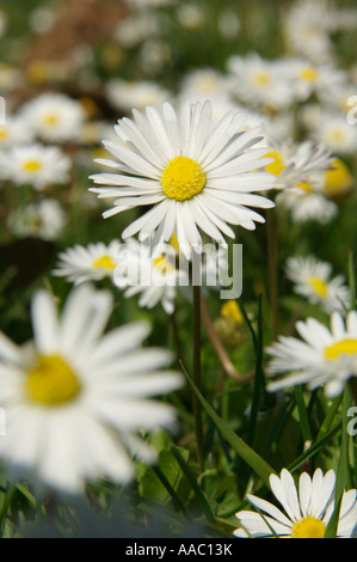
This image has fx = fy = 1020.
**I'd like the distance from the camera to pixel 49,329. (in millimeters) Digits only.**
108

**How long would a straight line from the green leaf near 235,439 to the yellow pollen disc near 51,382 be in millimeters? Digits only.**
34

**What's the depth of the green leaf near 235,439 in this frame in millimeters? Digits only.**
130

**Tell me the distance from the camera to the yellow pollen disc near 51,382. (in millimeters) Digits only.**
105

**Where along the depth axis is the flower stem near 197,376, counting from the camera in millimeters? Digits only.**
145

**Could you estimate how far pixel 147,266 is from the camera in millimeters? Digits only.**
169

